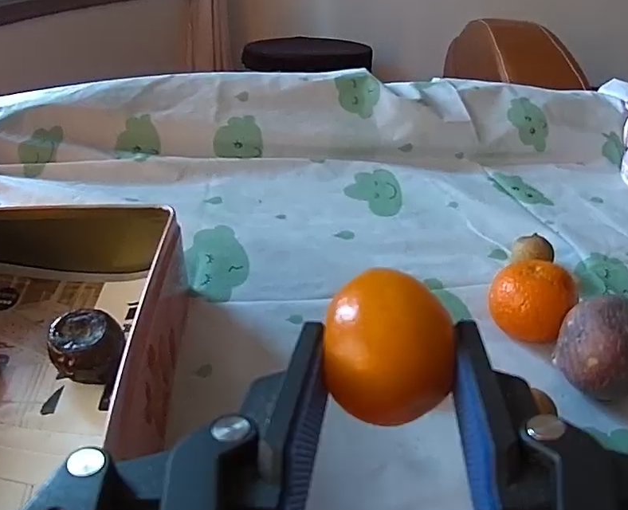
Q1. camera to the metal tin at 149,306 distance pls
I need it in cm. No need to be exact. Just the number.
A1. 18

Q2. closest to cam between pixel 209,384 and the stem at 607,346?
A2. stem at 607,346

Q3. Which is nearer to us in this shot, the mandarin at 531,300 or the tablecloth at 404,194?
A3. mandarin

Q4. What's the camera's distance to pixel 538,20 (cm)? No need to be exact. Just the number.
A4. 212

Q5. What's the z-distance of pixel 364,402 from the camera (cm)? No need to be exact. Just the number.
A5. 10

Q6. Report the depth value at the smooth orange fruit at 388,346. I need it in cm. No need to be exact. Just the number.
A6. 10

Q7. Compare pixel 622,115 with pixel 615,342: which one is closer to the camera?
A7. pixel 615,342

